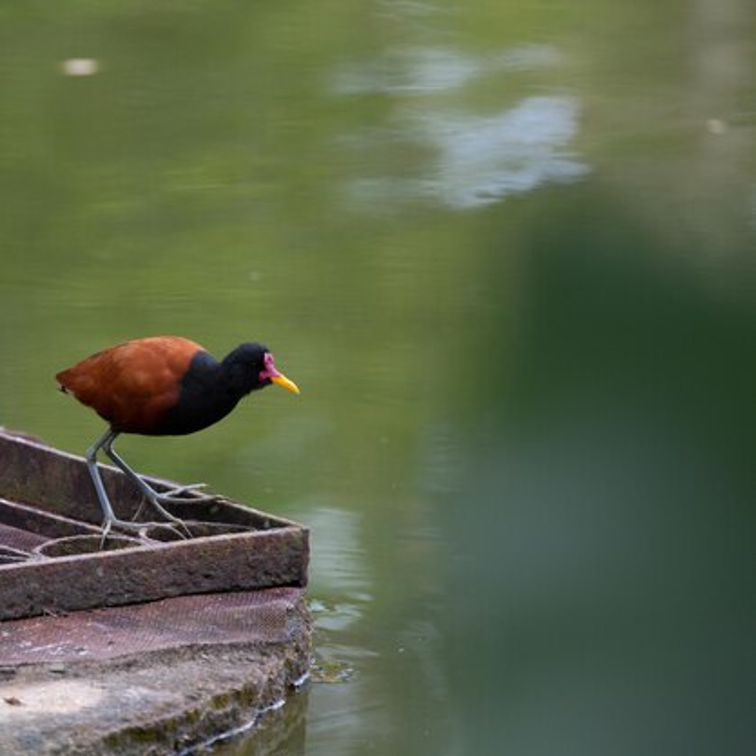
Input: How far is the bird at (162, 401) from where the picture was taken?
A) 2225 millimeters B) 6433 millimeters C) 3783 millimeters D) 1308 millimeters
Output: A) 2225 millimeters
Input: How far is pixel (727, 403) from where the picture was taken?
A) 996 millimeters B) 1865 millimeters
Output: A) 996 millimeters
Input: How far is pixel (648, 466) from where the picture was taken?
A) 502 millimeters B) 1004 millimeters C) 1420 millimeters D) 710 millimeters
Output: B) 1004 millimeters
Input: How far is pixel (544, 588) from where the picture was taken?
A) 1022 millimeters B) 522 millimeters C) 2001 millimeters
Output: A) 1022 millimeters
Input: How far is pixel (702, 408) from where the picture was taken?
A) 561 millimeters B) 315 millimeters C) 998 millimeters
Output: C) 998 millimeters
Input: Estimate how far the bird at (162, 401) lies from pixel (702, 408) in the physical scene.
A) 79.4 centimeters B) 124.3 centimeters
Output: B) 124.3 centimeters
